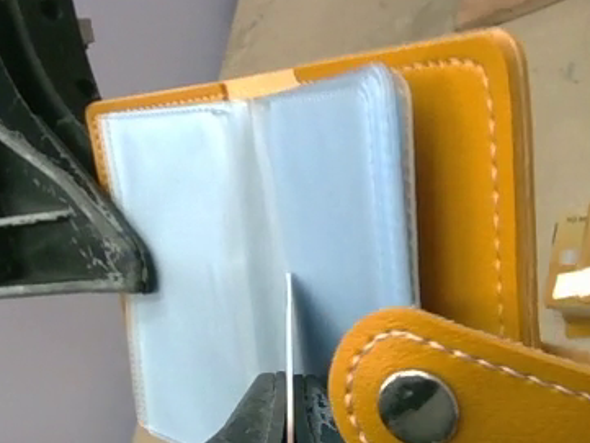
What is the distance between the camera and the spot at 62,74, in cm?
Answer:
24.1 cm.
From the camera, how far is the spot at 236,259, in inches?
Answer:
6.5 in.
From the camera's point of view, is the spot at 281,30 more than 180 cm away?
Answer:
Nope.
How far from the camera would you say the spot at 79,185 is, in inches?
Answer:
8.1 in.
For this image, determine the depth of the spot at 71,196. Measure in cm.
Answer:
20.6 cm.
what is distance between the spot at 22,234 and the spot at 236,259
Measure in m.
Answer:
0.099 m.
